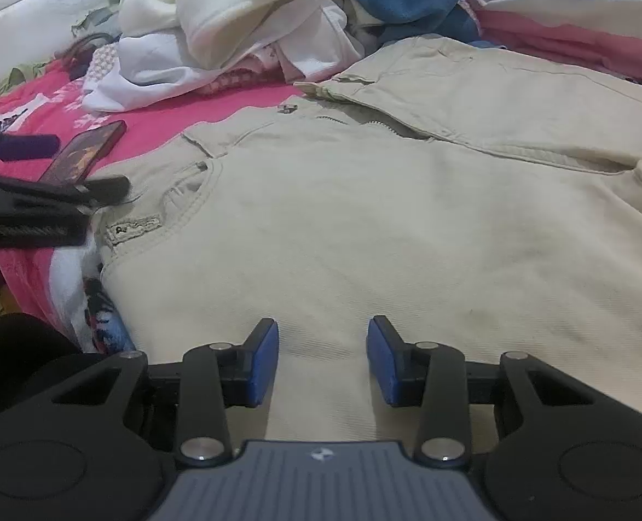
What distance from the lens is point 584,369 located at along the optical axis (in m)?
0.117

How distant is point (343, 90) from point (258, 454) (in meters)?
0.315

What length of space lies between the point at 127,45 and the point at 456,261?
41.3 centimetres

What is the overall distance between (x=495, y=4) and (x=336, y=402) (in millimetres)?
437

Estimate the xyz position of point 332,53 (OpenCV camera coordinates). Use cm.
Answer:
(1.2, -22.3, 40.2)

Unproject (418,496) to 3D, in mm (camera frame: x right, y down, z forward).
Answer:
(14, 35, 53)

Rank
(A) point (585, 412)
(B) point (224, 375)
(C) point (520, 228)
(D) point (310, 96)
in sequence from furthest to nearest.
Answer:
(D) point (310, 96)
(C) point (520, 228)
(B) point (224, 375)
(A) point (585, 412)

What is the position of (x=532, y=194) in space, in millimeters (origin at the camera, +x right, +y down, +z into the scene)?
(101, -31, 177)

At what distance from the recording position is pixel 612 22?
0.940 feet

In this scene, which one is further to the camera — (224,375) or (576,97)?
(576,97)

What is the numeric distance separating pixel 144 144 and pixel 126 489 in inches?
12.92

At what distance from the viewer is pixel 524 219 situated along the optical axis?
168 millimetres

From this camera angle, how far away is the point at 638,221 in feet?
0.494

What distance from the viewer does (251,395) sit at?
0.098 metres

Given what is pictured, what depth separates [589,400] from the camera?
0.232 ft

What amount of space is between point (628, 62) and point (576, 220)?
1.101 ft

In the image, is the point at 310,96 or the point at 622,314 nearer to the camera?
the point at 622,314

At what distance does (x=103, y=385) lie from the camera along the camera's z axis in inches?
3.33

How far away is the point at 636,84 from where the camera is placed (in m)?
0.306

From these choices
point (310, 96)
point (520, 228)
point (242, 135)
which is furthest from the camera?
point (310, 96)

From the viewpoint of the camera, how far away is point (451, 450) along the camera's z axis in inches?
2.45

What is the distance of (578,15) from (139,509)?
486 mm

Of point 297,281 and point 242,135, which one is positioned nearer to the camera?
point 297,281
